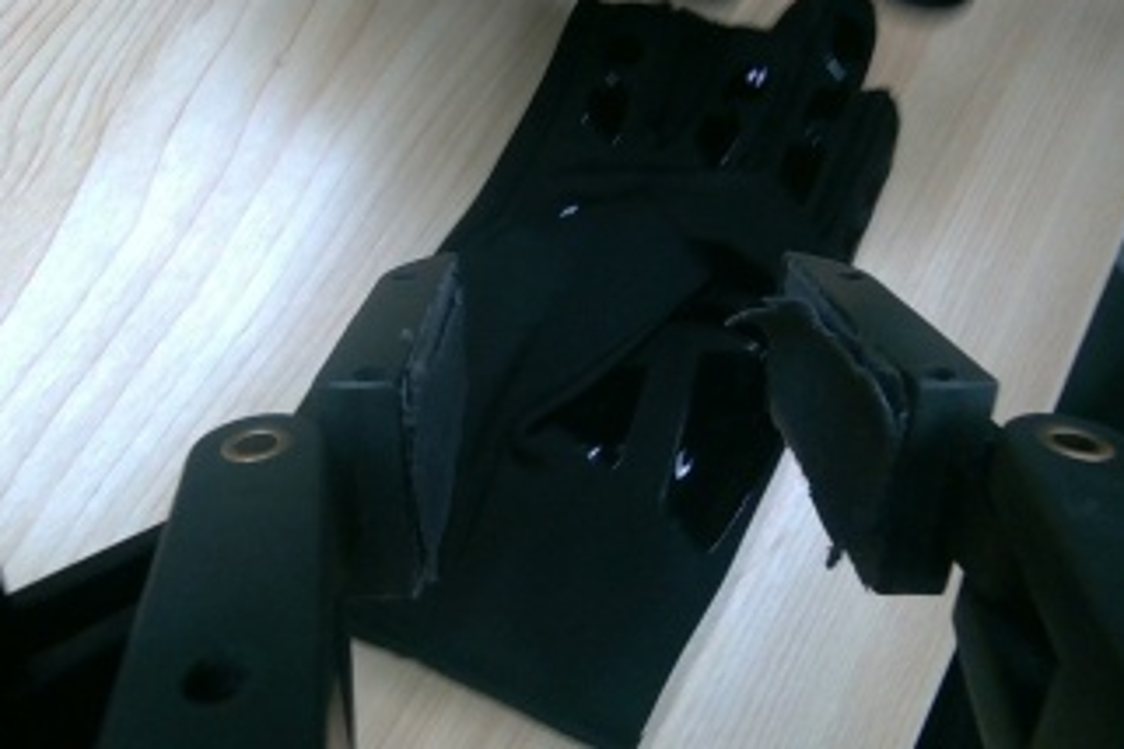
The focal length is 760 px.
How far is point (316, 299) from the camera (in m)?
0.192
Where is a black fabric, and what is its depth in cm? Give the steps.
Pixel: (695, 162)
Opposite edges: (481, 688), (734, 28)
Size in pixels = √((734 - 481)² + (688 - 28)²) = 707 px
Actual size ≈ 17.9 cm
Depth = focal length · actual size / size in pixels = 760 · 17.9 / 707 = 19.2 cm
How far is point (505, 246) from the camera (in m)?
0.187
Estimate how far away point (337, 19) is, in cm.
21.5
